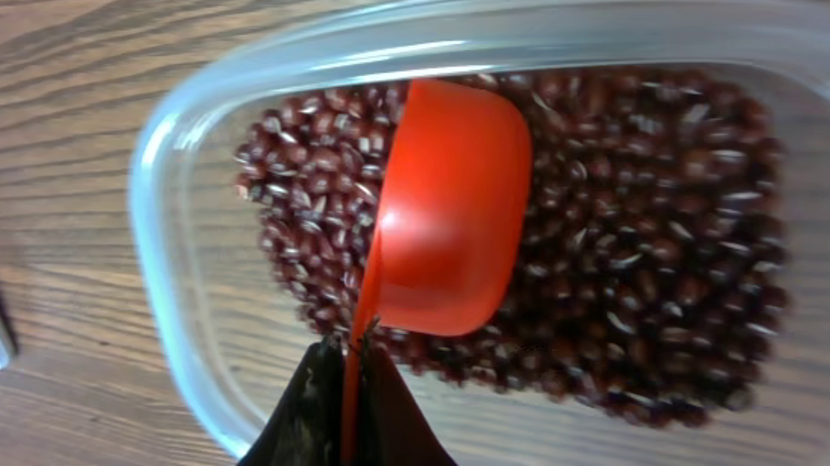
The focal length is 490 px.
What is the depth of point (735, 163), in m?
0.11
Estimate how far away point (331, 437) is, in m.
0.06
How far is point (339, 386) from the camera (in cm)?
7.6
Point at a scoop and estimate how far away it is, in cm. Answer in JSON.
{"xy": [460, 163], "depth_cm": 10.2}
